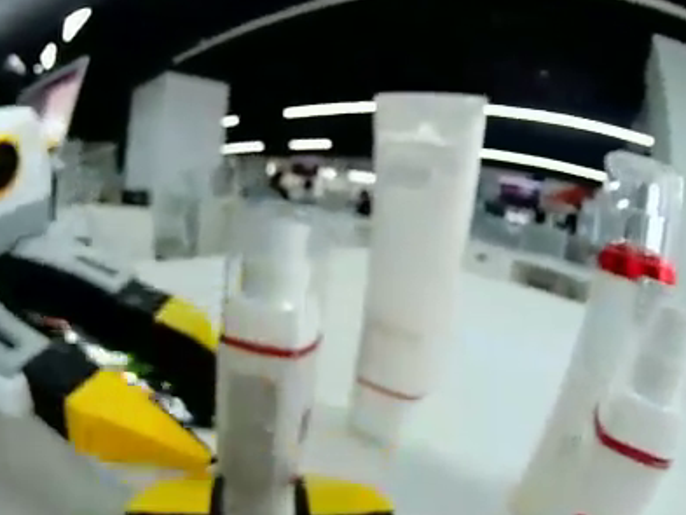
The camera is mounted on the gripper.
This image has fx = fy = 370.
Input: What's the distance to the tube at (411, 266) from the camera position? (in inches) No need to be exact. Tell me briefly.
Output: Looks like 7 inches.
Input: For this image, determine the depth of point (70, 262). (in inches) No need to be exact. Tell me briefly.
Output: Close to 6 inches.
Input: Under 230 inches from the camera, point (150, 173)?
Output: Yes
Input: What's the z-distance of point (283, 451) from the camera? (in inches) No need to be exact. Tell me briefly.
Output: Estimated at 4 inches.
Input: Kindly provide the distance between the tube at (411, 266) and point (150, 173). (in inches) No need to be exact. Answer in a sentence.
Output: I'd say 181 inches.
